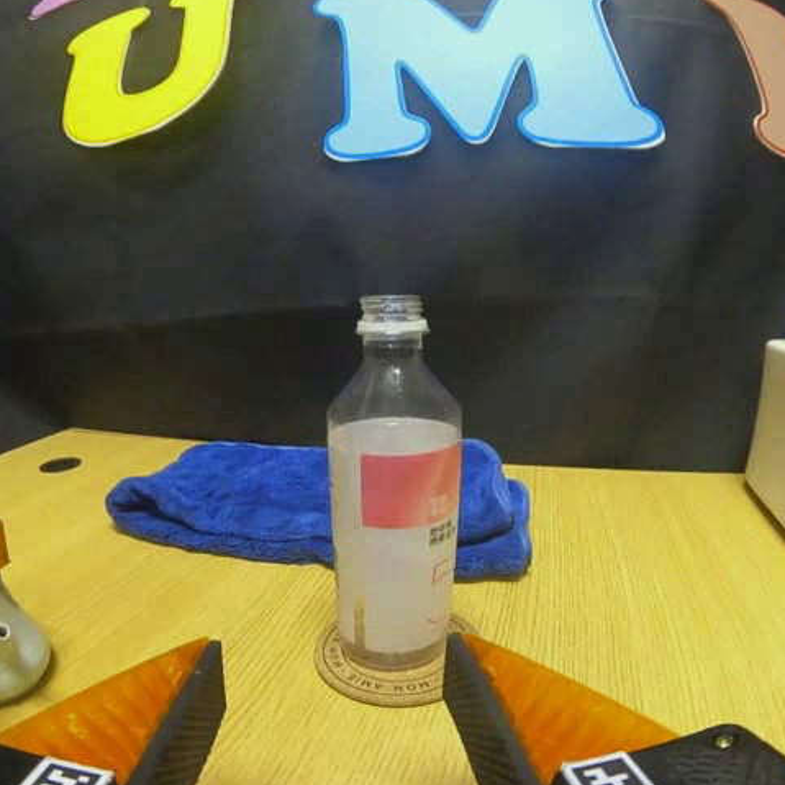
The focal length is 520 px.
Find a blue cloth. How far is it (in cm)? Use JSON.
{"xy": [235, 503], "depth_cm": 38.2}
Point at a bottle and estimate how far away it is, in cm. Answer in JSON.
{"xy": [395, 421], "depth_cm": 19.0}
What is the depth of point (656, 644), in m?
0.210
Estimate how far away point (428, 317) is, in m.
0.497
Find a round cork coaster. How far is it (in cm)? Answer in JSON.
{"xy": [387, 687], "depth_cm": 21.4}
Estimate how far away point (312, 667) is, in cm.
23.6
